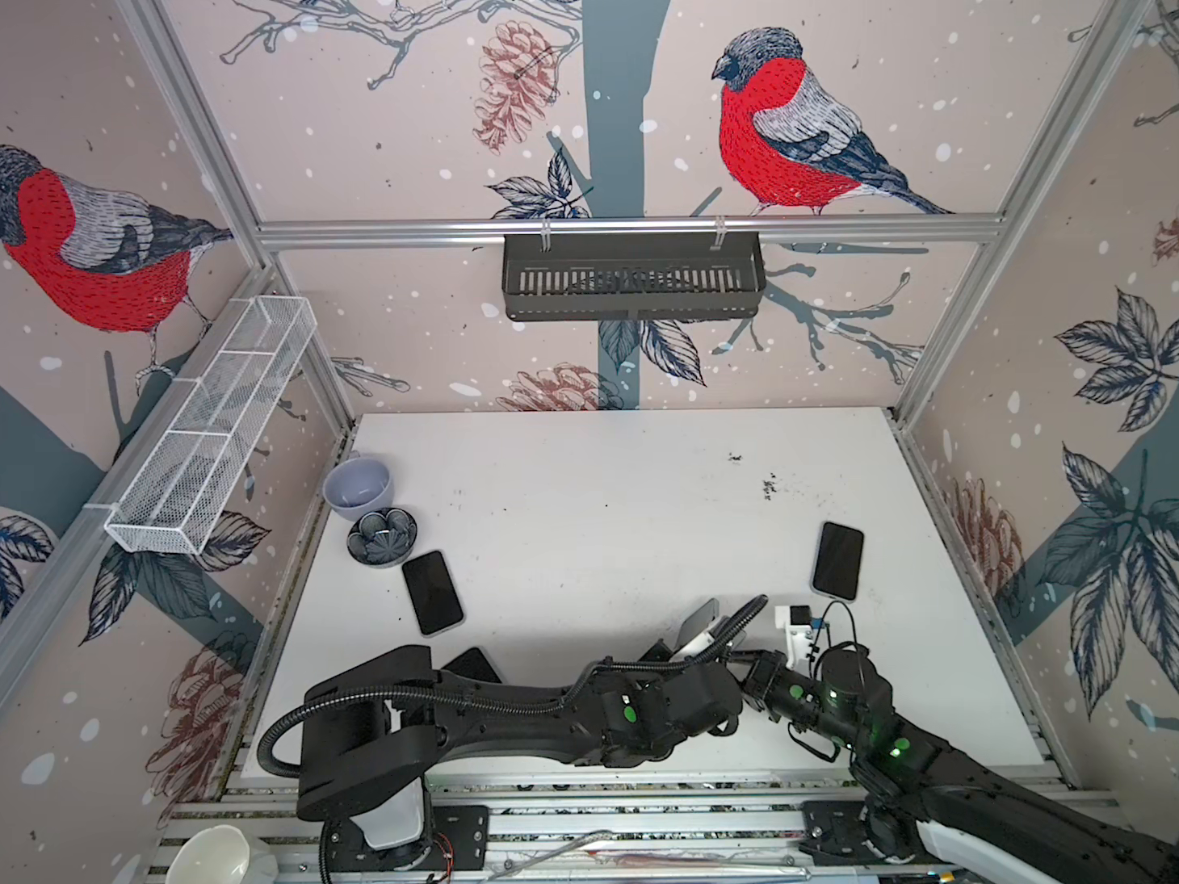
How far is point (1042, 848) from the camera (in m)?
0.508
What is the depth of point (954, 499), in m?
1.124
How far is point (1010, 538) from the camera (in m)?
0.965
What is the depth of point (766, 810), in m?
0.780
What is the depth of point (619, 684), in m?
0.596
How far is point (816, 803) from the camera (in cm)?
76.6
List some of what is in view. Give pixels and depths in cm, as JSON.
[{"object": "black phone", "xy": [438, 606], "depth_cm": 95.8}, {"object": "black phone right side", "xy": [847, 542], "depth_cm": 105.2}]
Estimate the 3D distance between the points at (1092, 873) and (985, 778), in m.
0.104
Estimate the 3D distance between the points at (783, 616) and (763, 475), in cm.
41.0
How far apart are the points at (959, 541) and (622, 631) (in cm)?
67.5
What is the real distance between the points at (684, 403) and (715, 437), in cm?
11.0
